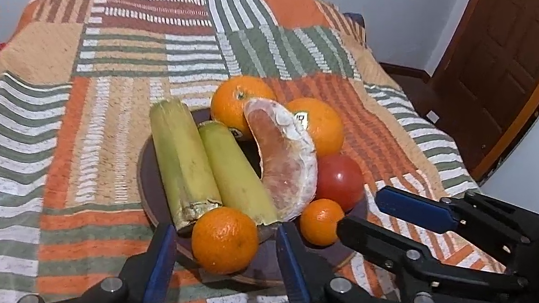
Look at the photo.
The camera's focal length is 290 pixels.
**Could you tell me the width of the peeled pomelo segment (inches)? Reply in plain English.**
I'd say 1.7 in.

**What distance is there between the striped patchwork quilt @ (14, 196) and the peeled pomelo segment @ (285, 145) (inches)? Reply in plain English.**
About 8.7 in.

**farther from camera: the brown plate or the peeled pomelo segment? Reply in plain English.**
The peeled pomelo segment is deeper.

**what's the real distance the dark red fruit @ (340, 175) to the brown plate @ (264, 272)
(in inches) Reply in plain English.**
My estimate is 3.8 in.

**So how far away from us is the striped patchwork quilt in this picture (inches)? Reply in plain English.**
Its depth is about 7.3 in.

